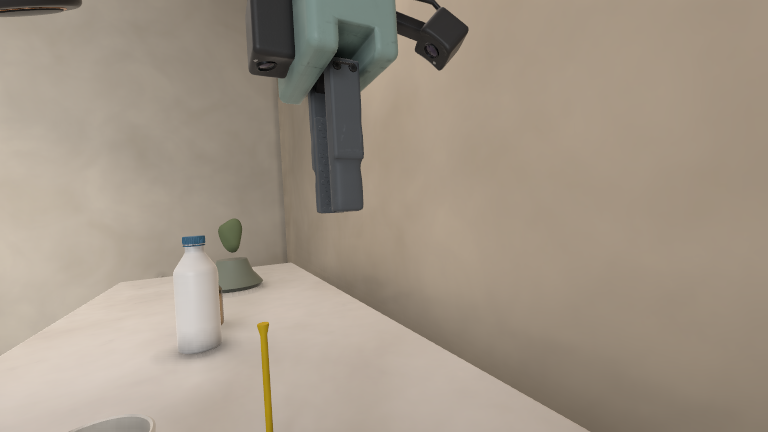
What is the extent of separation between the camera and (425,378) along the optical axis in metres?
0.421

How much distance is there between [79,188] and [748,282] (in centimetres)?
265.4

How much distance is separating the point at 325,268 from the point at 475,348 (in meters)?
1.012

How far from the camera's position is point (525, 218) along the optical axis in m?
0.523

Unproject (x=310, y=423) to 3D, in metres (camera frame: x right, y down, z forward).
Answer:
(-0.075, 0.213, 0.343)

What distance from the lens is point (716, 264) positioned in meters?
0.324

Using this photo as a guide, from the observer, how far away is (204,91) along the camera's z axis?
7.275 ft

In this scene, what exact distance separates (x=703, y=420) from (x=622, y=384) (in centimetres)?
7.6

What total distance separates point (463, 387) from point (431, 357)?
89mm

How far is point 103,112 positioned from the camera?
6.500 feet

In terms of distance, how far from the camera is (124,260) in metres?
2.015

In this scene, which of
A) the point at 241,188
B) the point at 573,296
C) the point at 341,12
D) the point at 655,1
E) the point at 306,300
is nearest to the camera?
the point at 341,12

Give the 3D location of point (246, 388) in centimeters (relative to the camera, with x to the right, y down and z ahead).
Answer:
(-17.3, 21.7, 42.1)

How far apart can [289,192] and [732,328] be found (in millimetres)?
2153

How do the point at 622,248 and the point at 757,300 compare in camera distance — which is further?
the point at 622,248

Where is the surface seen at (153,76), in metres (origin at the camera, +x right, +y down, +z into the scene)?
(-1.444, -0.874, 2.094)

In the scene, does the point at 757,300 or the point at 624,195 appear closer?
the point at 757,300

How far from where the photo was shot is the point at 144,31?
2.077 metres

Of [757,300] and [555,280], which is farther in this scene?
[555,280]

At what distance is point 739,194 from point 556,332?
0.271 meters

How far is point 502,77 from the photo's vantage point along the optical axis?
1.799 feet

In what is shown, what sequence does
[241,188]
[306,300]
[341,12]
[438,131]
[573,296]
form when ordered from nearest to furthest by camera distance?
[341,12] < [573,296] < [438,131] < [306,300] < [241,188]

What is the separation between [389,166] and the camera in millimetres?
923
